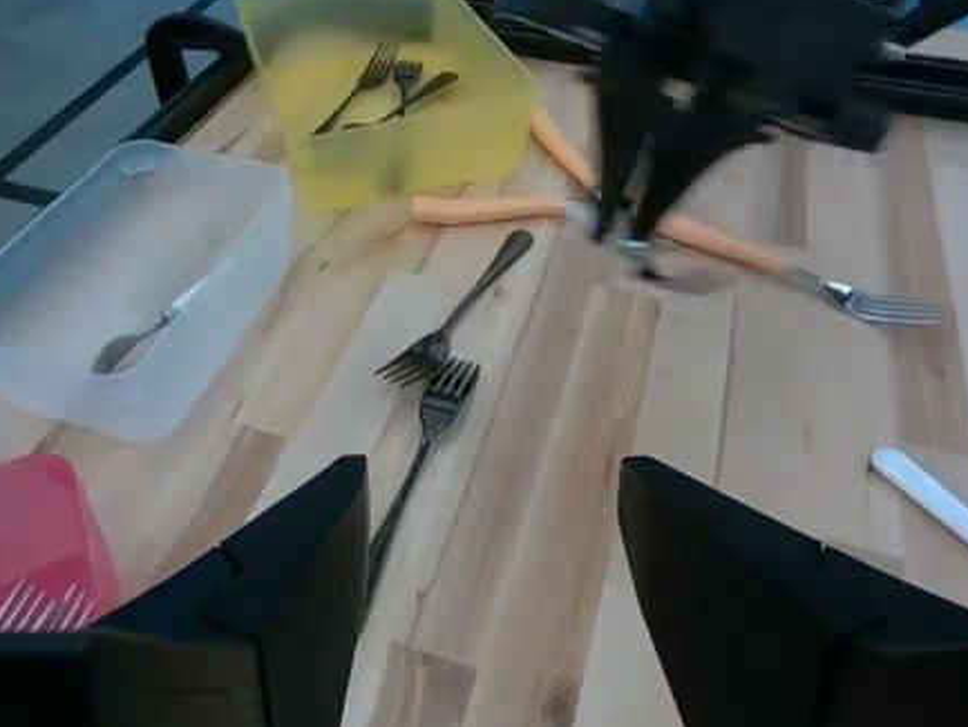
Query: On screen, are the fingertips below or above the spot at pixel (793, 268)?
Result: Below.
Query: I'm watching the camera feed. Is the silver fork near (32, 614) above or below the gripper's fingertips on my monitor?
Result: Below.
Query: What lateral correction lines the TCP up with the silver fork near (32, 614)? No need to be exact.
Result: Left: 0.19 metres.
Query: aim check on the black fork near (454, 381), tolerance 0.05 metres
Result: No.
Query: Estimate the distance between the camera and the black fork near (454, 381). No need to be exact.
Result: Approx. 0.42 metres.
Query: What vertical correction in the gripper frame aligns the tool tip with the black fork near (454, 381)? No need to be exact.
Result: Down: 0.10 metres.
